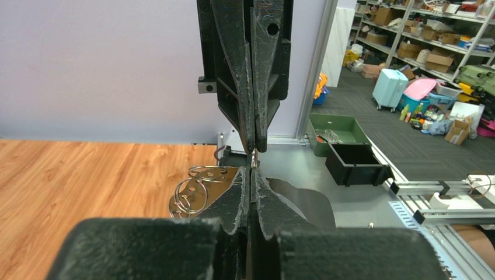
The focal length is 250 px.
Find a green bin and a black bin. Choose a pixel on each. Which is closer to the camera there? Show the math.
Green bin: pixel (342, 125), depth ≈ 98.1 cm
Black bin: pixel (355, 167), depth ≈ 68.4 cm
Compare the depths: 68.4 < 98.1
Closer: black bin
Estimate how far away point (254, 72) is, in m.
0.16
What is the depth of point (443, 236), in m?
0.61
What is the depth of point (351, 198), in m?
0.69
